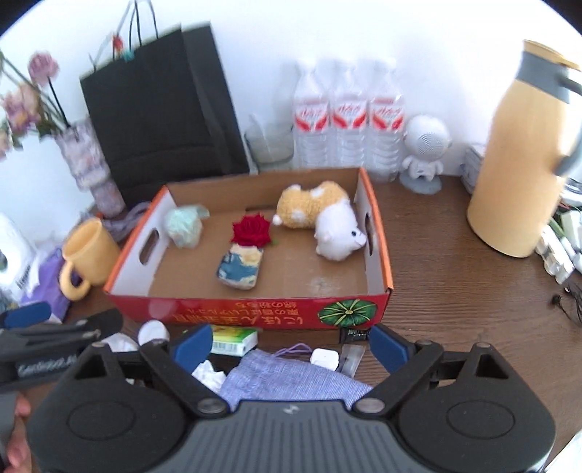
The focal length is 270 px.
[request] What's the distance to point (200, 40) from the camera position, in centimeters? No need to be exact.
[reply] It's 29 cm away.
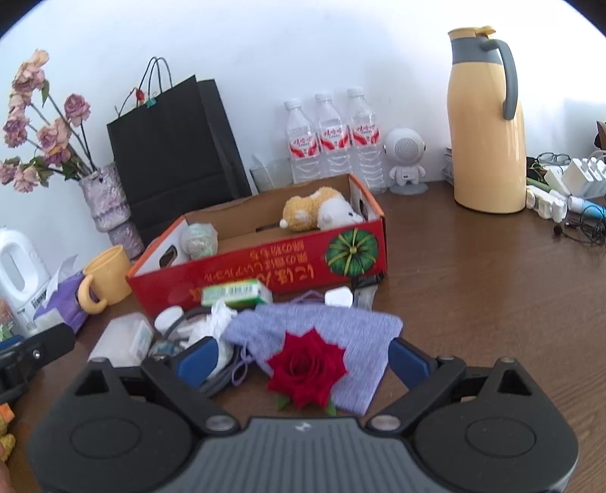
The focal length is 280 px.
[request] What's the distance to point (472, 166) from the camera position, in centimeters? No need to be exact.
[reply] It's 37 cm away.
